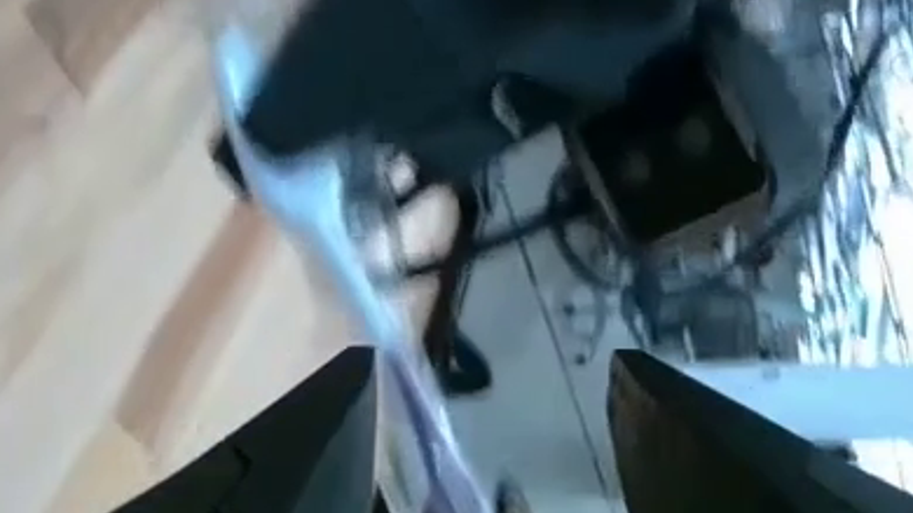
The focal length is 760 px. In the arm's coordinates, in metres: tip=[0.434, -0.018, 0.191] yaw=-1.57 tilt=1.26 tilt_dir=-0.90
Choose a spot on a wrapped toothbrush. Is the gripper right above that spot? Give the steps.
Wrapped toothbrush: at (427, 427)
Spot straight below the gripper: (404, 380)
Error right in the image ~ 0.004 m
Error up in the image ~ -0.006 m
Image right, in the arm's axes = (cos(yaw), sin(yaw)) = (cos(-1.57), sin(-1.57)) = (0.001, -1.000)
Image up, in the arm's axes = (-sin(yaw), cos(yaw)) = (1.000, 0.001)
Move = error right * image right + error up * image up = 0.004 * (0.001, -1.000) + (-0.006) * (1.000, 0.001) = (-0.006, -0.004) m
Goal = tip + move = (0.434, -0.018) + (-0.006, -0.004) = (0.428, -0.022) m
Length of the move = sqrt((-0.006)**2 + (-0.004)**2) = 0.007 m
Lined up (within 0.02 m)? 0.007 < 0.02, so yes
